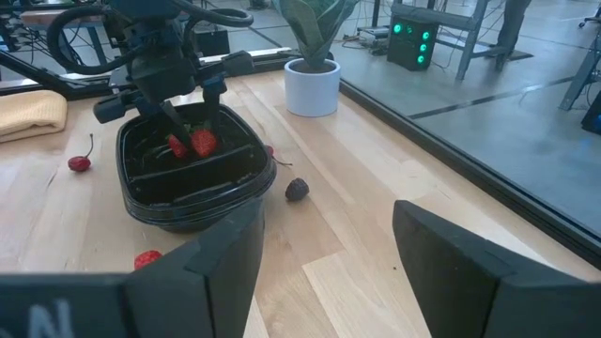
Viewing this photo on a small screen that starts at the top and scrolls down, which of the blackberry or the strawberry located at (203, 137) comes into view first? the strawberry
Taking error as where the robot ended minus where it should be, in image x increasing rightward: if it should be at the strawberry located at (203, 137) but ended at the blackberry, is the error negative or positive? positive
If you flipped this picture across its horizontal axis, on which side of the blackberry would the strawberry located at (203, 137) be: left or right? left
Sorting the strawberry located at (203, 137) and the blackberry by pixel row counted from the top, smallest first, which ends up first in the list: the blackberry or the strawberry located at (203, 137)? the strawberry
